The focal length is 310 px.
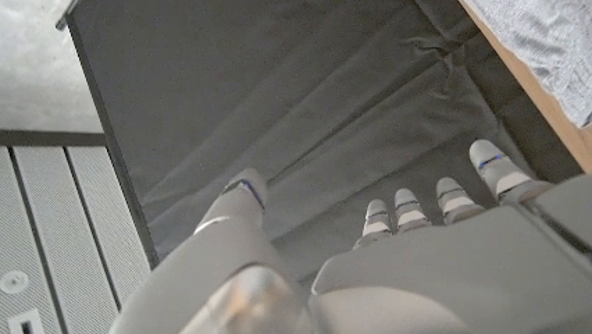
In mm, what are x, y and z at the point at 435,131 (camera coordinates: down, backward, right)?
(-53, -478, 228)

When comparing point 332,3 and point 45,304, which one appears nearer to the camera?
point 332,3

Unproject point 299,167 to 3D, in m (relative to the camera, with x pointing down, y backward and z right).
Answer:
(0.000, -0.589, 0.010)

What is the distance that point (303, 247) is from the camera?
58.9 centimetres

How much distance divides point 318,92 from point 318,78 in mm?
24

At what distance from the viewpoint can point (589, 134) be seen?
12.31 inches

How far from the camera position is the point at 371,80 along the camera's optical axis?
1.703 feet

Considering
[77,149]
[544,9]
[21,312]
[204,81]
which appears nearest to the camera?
[544,9]

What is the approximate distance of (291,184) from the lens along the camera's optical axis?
59.8cm

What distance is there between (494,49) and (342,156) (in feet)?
0.93

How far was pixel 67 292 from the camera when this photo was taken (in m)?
1.34

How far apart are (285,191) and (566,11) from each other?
47.7 cm

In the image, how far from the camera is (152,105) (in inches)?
31.60

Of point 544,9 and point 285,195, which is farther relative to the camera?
point 285,195

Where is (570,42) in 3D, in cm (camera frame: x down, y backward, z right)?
(-9.0, -22.0, 21.7)

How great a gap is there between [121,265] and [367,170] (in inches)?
54.66

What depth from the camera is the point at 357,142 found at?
0.53 metres

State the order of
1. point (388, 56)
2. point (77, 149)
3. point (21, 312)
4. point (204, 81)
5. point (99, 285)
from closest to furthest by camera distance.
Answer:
1. point (388, 56)
2. point (204, 81)
3. point (21, 312)
4. point (99, 285)
5. point (77, 149)

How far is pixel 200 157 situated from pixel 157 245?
0.24 meters

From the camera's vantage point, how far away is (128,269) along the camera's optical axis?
150.8 centimetres

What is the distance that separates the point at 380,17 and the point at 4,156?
1656 millimetres

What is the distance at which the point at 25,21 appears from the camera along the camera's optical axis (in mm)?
1124
